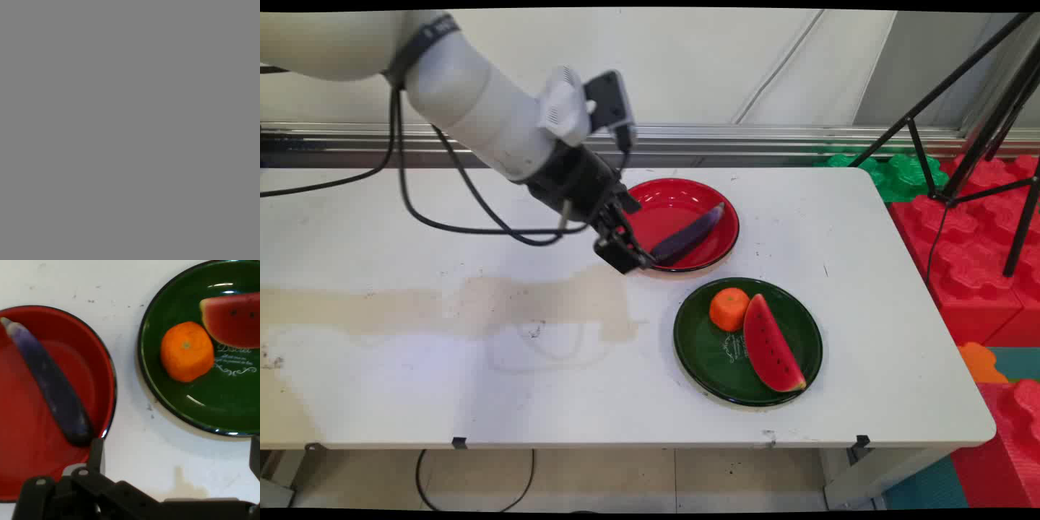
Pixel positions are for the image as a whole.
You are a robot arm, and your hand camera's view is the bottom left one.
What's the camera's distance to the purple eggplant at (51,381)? 15.5 in
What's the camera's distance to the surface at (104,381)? 15.7 in
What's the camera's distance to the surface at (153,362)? 16.0 in
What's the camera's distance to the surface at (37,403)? 16.6 in
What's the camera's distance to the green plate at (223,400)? 15.7 in
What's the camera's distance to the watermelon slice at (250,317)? 14.3 in
